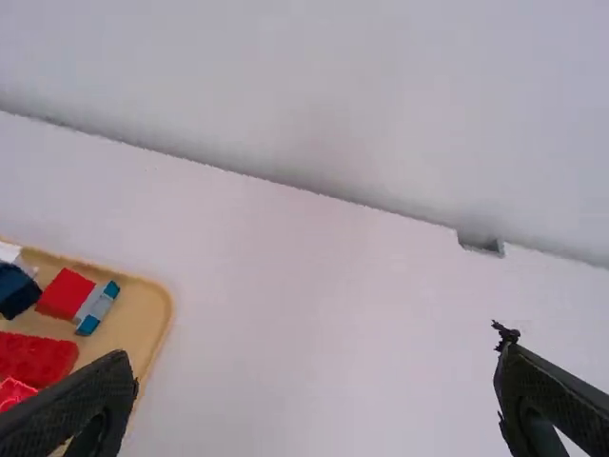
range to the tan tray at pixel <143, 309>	334 millimetres
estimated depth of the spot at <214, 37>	378 millimetres
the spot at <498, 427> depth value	344 millimetres
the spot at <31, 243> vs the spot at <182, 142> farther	the spot at <182, 142>
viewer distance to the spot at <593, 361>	417 millimetres
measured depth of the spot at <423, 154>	452 millimetres
